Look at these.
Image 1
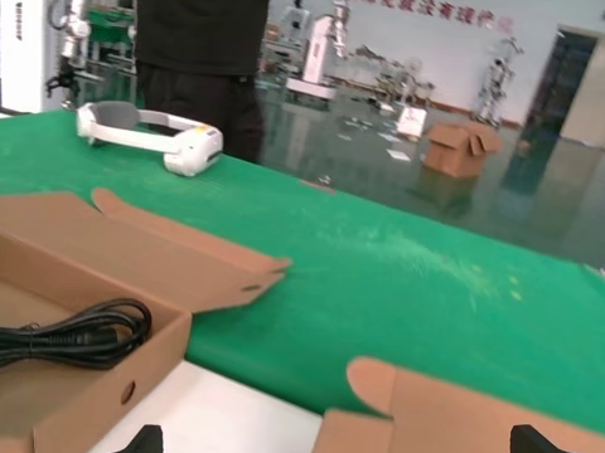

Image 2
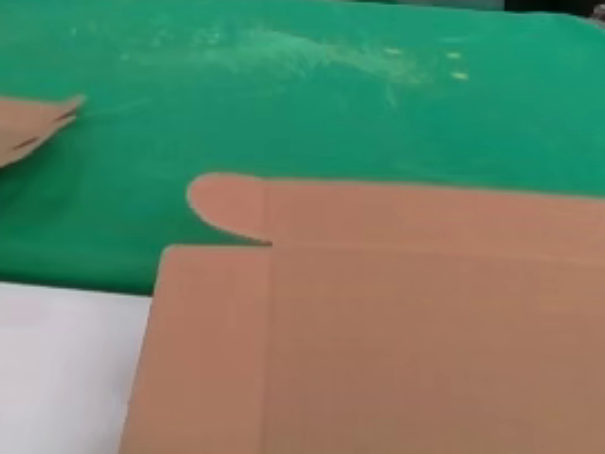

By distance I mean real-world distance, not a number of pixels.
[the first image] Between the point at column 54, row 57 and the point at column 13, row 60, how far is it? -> ~10.6 inches
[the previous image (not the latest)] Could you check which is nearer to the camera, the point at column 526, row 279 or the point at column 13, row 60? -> The point at column 526, row 279
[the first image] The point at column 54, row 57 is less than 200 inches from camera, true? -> Yes
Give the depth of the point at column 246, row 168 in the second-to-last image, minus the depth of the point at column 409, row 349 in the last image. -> 24.4 inches
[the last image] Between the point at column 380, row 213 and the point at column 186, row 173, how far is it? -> ~8.3 inches
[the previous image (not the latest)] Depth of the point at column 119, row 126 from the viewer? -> ~36.3 inches
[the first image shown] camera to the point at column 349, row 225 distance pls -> ~31.6 inches
